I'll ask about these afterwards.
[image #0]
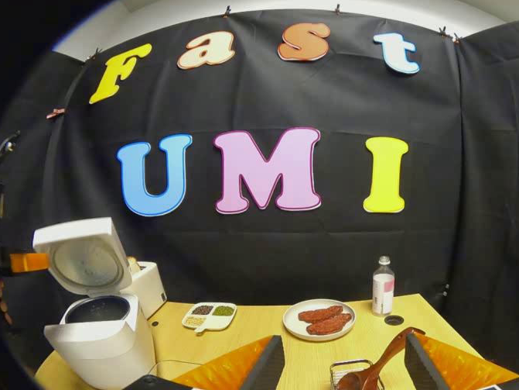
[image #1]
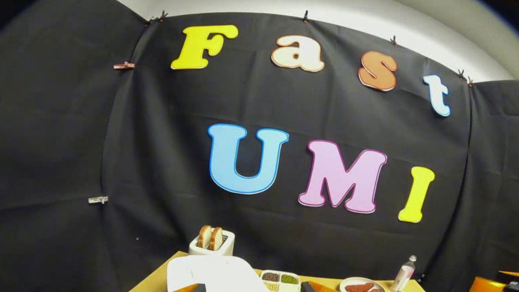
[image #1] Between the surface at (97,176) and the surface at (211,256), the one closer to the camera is the surface at (211,256).
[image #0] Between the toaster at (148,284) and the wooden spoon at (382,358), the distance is 0.730 metres.
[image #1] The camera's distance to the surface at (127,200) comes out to 0.827 metres.
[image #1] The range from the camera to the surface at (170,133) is 0.898 metres.
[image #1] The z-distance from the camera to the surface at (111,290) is 0.647 metres.
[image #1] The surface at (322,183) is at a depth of 0.832 metres.
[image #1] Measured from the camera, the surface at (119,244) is 0.767 metres away.
